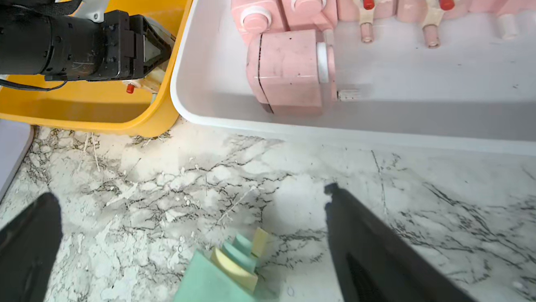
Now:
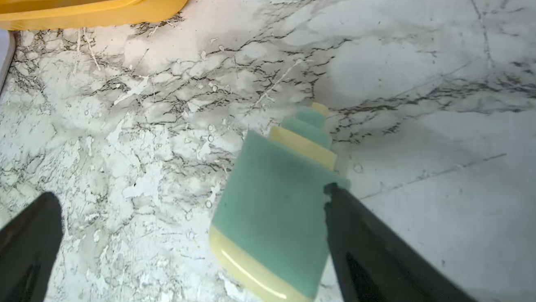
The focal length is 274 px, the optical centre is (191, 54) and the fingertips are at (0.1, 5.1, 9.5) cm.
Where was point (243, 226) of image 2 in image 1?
out of view
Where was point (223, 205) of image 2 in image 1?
out of view
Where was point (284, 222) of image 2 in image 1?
out of view
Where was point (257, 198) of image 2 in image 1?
out of view
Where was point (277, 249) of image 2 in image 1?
out of view
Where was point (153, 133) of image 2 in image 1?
[134, 237]
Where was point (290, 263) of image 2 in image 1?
out of view
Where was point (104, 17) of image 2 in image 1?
[108, 131]
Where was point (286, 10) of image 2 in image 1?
[247, 142]
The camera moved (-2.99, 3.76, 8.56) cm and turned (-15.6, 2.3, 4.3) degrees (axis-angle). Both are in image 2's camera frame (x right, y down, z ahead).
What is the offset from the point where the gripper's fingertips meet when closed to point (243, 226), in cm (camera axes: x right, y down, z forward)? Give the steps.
Match in image 1: out of view, so can't triangulate
Depth ≈ 13.5 cm
Right of the camera ≈ 2.5 cm
Down from the camera ≈ 7.9 cm
Offset = (right, down, depth) − fingertips = (2.5, 7.9, 13.5) − (0.1, 5.1, 9.5) = (2.4, 2.8, 4.0) cm
Is that point where the fingertips would close? no
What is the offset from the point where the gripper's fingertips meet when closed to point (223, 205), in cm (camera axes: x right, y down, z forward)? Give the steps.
Match in image 1: out of view, so can't triangulate
Depth ≈ 14.3 cm
Right of the camera ≈ 1.6 cm
Down from the camera ≈ 7.4 cm
Offset = (right, down, depth) − fingertips = (1.6, 7.4, 14.3) − (0.1, 5.1, 9.5) = (1.5, 2.3, 4.8) cm
Is that point where the fingertips would close? no
